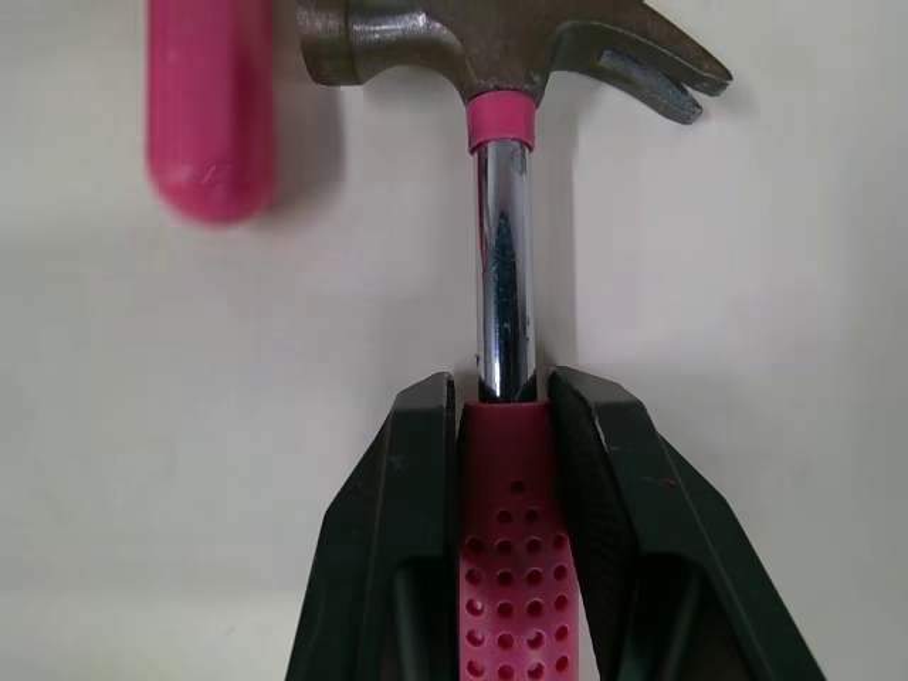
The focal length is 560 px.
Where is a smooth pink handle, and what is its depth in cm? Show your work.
Pixel: (209, 46)
Opposite edges: (148, 111), (273, 111)
Span in the image = 273 - 148 = 125 px
True span ≈ 2.0 cm
Distance from the camera = focal length * true span / span in the image = 560 * 2.0 / 125 = 9.0 cm
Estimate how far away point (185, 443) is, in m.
0.106
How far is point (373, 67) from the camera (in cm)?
8.9
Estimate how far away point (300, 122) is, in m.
0.106
